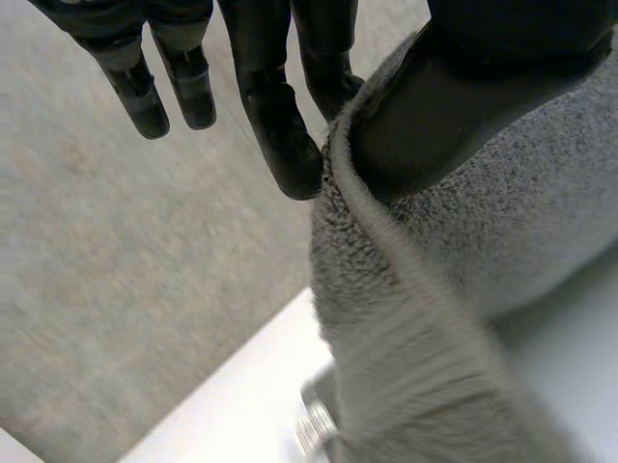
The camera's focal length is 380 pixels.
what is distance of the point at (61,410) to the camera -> 57.4 centimetres
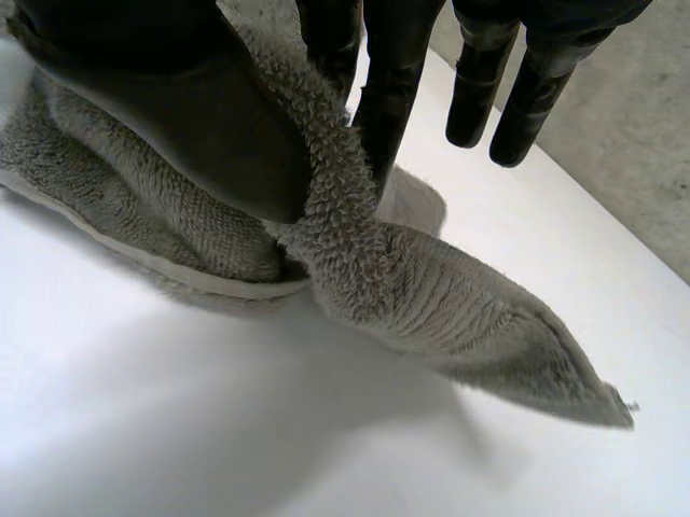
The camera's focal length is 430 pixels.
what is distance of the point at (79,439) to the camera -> 22.8 centimetres
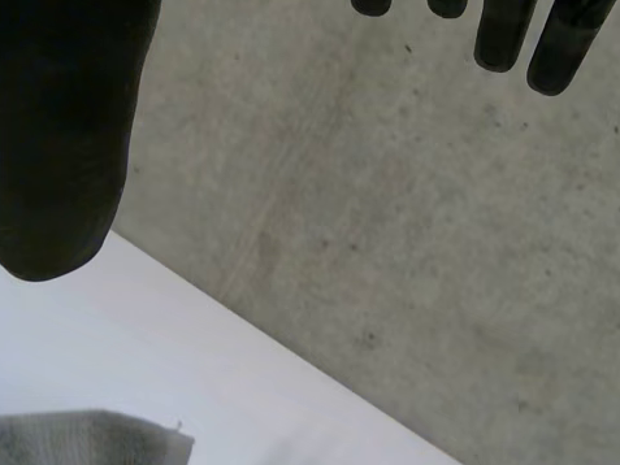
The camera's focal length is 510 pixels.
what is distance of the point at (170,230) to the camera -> 76.7 centimetres
